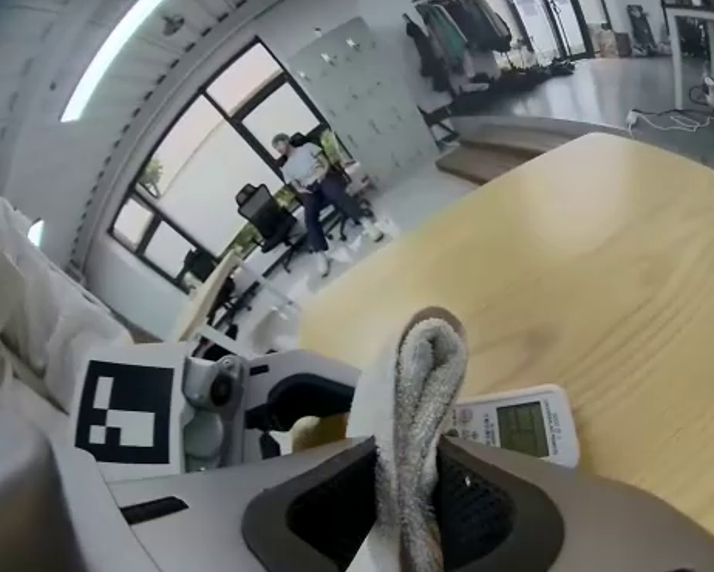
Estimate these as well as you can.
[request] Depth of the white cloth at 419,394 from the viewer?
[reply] It's roughly 3.6 in from the lens.
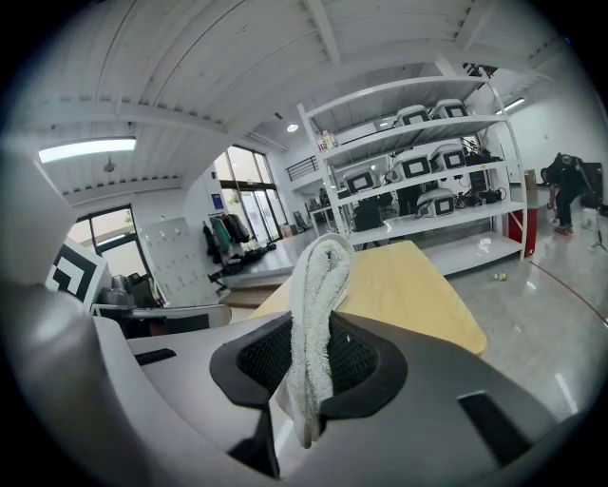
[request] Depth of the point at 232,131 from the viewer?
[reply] It's roughly 70.8 in from the lens.
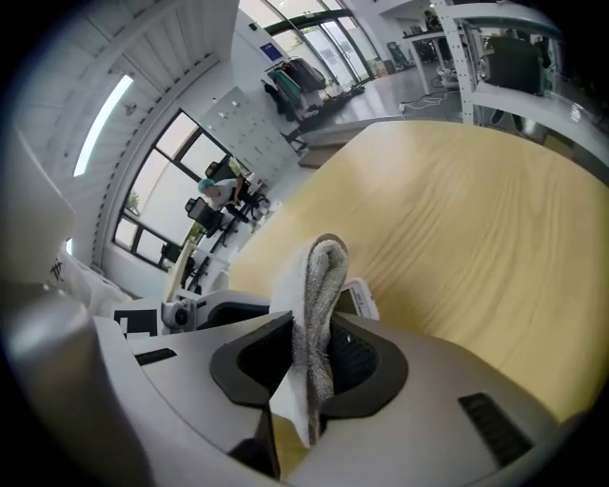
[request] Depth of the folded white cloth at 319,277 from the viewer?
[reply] It's roughly 3.8 in from the lens.
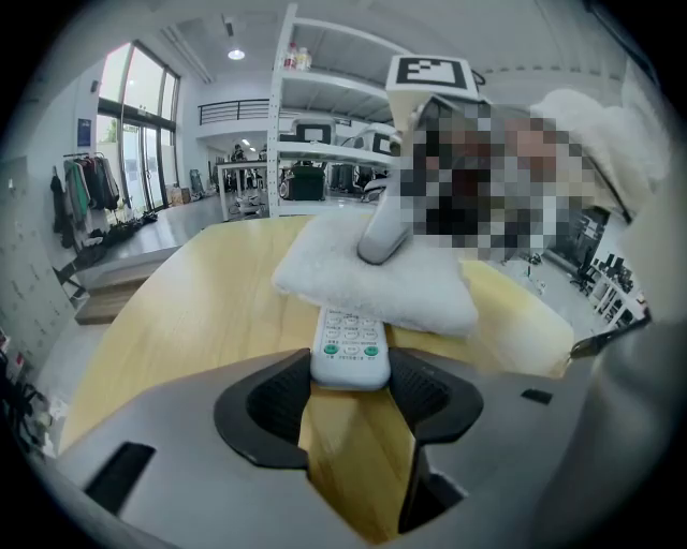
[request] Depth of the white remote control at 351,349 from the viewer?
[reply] It's roughly 3.6 in from the lens.
